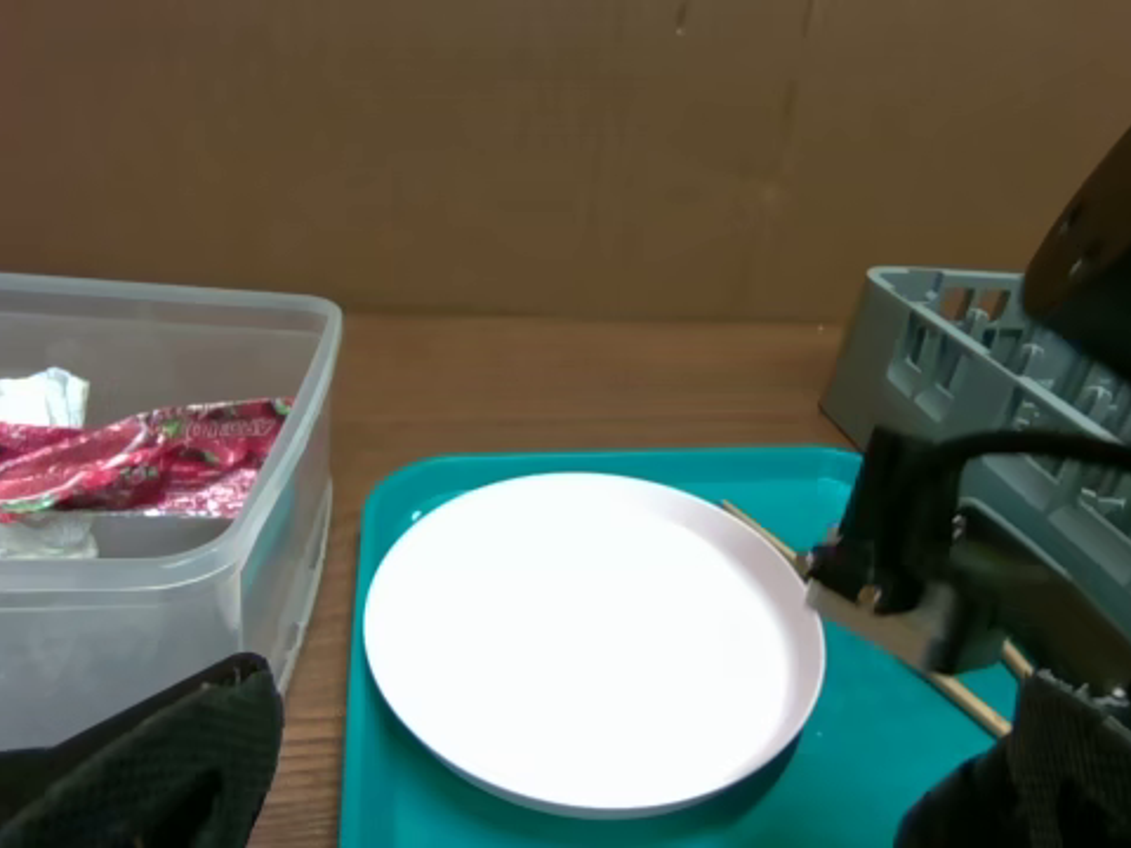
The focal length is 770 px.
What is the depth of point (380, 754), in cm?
26.3
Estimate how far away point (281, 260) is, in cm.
55.8
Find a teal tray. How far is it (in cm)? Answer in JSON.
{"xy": [887, 738], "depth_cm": 30.5}
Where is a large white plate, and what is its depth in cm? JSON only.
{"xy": [597, 646], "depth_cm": 32.1}
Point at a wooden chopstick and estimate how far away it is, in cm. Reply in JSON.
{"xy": [960, 696], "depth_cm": 32.4}
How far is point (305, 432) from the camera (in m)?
0.251
